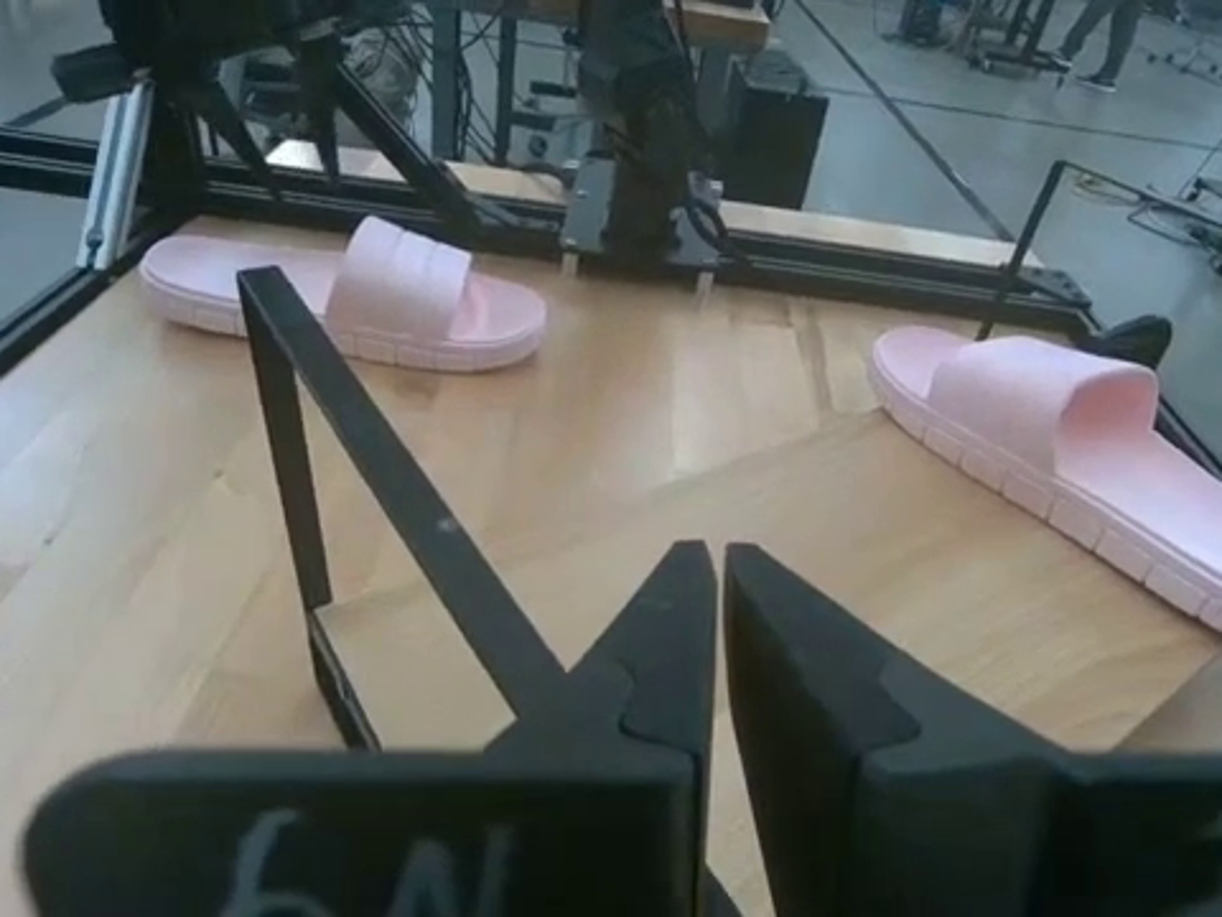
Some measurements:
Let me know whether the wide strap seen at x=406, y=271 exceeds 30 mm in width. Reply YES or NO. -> YES.
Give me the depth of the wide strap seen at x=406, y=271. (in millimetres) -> 480 mm.
